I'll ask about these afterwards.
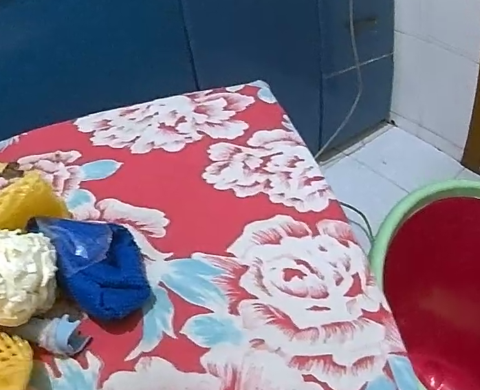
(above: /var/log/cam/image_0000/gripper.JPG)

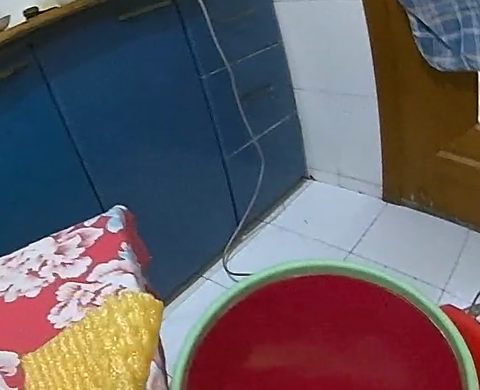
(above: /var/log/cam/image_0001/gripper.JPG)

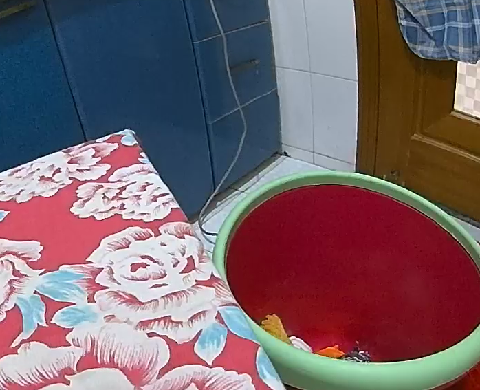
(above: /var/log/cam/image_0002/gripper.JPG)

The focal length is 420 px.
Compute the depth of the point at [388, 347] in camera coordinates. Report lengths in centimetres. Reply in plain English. From the viewpoint of this photo, the point at [388, 347] is 47.4 centimeters away.
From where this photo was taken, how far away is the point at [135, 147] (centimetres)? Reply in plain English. Seen from the camera, the point at [135, 147] lies at a depth of 48.5 centimeters.
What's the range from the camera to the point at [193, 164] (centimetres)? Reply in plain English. In camera coordinates, the point at [193, 164] has a depth of 118.7 centimeters.
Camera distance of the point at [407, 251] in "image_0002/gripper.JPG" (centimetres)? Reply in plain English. By my estimate, the point at [407, 251] in "image_0002/gripper.JPG" is 41.9 centimeters from the camera.
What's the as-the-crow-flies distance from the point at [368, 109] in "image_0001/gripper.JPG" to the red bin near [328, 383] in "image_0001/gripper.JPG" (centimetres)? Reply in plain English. As the crow flies, the point at [368, 109] in "image_0001/gripper.JPG" to the red bin near [328, 383] in "image_0001/gripper.JPG" is 98.0 centimeters.
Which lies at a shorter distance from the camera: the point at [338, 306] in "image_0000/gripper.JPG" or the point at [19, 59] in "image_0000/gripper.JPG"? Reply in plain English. Between the point at [338, 306] in "image_0000/gripper.JPG" and the point at [19, 59] in "image_0000/gripper.JPG", the one more in the foreground is the point at [338, 306] in "image_0000/gripper.JPG".
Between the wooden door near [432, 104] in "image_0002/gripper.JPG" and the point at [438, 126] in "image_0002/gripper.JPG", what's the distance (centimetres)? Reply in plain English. The wooden door near [432, 104] in "image_0002/gripper.JPG" and the point at [438, 126] in "image_0002/gripper.JPG" sit about 6.7 centimeters from each other.
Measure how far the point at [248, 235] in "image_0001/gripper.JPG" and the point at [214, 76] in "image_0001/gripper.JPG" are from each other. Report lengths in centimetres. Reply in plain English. The straight-line distance between the point at [248, 235] in "image_0001/gripper.JPG" and the point at [214, 76] in "image_0001/gripper.JPG" is 50.8 centimeters.
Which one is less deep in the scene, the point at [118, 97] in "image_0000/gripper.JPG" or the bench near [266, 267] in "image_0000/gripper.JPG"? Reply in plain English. Of the point at [118, 97] in "image_0000/gripper.JPG" and the bench near [266, 267] in "image_0000/gripper.JPG", the shallower in depth is the bench near [266, 267] in "image_0000/gripper.JPG".
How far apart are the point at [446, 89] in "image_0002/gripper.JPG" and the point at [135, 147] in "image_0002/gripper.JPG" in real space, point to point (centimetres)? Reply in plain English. The distance of the point at [446, 89] in "image_0002/gripper.JPG" from the point at [135, 147] in "image_0002/gripper.JPG" is about 98.9 centimeters.
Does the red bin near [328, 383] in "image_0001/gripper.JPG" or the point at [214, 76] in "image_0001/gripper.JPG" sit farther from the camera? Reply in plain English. Given the red bin near [328, 383] in "image_0001/gripper.JPG" and the point at [214, 76] in "image_0001/gripper.JPG", the farther one from the lens is the point at [214, 76] in "image_0001/gripper.JPG".
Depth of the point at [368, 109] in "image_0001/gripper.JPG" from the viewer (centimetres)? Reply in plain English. The point at [368, 109] in "image_0001/gripper.JPG" sits 124.7 centimeters from the camera.
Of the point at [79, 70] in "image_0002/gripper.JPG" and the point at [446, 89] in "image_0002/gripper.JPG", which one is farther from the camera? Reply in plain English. When the point at [446, 89] in "image_0002/gripper.JPG" and the point at [79, 70] in "image_0002/gripper.JPG" are compared by camera distance, the farther is the point at [446, 89] in "image_0002/gripper.JPG".
